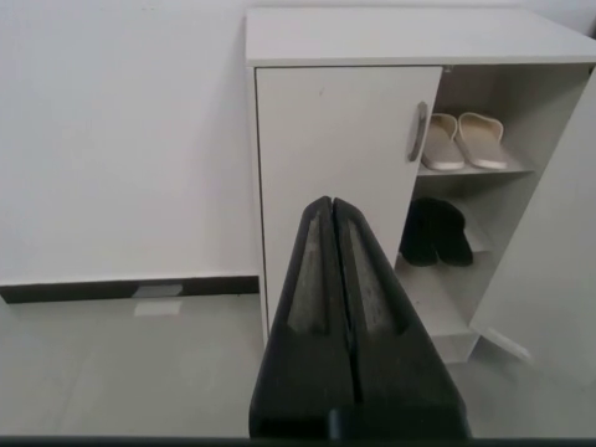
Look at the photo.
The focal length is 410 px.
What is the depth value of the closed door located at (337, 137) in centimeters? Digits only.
62.2
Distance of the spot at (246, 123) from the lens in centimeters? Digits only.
86.5
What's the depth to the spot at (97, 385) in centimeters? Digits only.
98.8
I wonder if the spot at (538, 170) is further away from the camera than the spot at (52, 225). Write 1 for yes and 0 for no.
0
